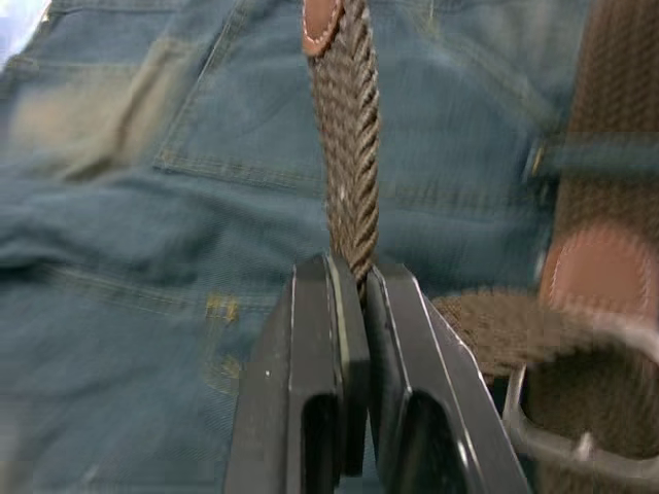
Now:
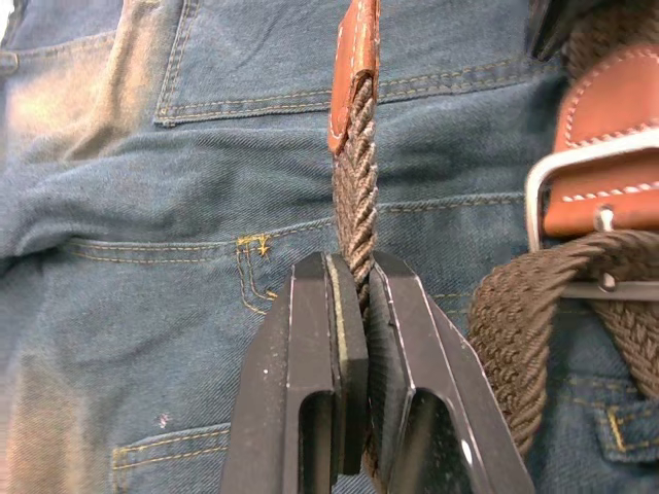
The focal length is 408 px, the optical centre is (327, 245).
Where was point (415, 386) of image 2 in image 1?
on the gripper
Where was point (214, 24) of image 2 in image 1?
[231, 86]
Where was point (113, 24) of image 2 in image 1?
[138, 58]
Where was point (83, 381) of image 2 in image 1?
[16, 414]
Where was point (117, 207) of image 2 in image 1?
[96, 243]
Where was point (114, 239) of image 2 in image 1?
[86, 273]
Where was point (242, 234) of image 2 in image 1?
[212, 297]
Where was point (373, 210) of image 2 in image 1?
moved
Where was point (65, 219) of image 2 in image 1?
[41, 243]
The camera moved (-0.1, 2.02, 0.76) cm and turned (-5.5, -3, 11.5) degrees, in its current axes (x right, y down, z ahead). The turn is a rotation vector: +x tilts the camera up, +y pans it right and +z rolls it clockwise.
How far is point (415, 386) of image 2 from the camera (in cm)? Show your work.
Match in image 1: it moves with the camera, so can't triangulate
Depth by eye ≈ 5.8 cm
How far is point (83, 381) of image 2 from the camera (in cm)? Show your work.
Match in image 1: (16, 414)
Lens distortion: small
With the camera's turn undone = (16, 414) rotated by (5.5, 3, -11.5) degrees = (92, 417)
Disparity in y = 417 - 381 = 36 px
Pixels from centre = 417 - 245 = 172 px
Depth = (focal length * move down - pixels from centre * move ahead) / disparity = (408 * 2.02 - 172 * 0.76) / 36 = (824.16 - 130.72) / 36 = 693.44 / 36 = 19.3 cm
